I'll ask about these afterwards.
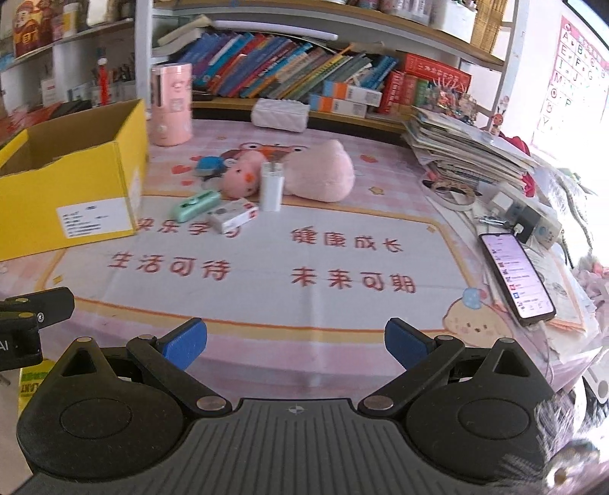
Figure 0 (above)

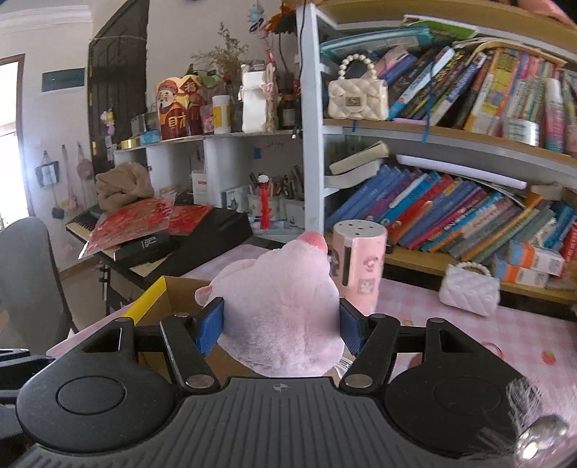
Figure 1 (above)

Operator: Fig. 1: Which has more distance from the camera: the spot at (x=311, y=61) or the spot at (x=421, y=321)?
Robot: the spot at (x=311, y=61)
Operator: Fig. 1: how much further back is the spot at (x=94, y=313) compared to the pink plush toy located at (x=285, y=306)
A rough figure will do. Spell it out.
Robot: fifty-five inches
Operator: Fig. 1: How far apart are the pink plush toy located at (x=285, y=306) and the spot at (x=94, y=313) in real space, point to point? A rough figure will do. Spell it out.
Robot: seventy-eight inches
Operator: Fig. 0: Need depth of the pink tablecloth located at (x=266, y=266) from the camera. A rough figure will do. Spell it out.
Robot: eleven inches
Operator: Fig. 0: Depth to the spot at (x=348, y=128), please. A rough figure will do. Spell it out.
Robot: twenty-six inches
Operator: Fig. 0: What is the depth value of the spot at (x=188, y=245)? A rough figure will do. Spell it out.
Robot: eleven inches
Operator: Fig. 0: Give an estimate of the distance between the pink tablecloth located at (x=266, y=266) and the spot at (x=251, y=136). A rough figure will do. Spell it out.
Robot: fifteen inches
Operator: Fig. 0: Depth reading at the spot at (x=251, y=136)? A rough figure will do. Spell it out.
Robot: twenty-two inches
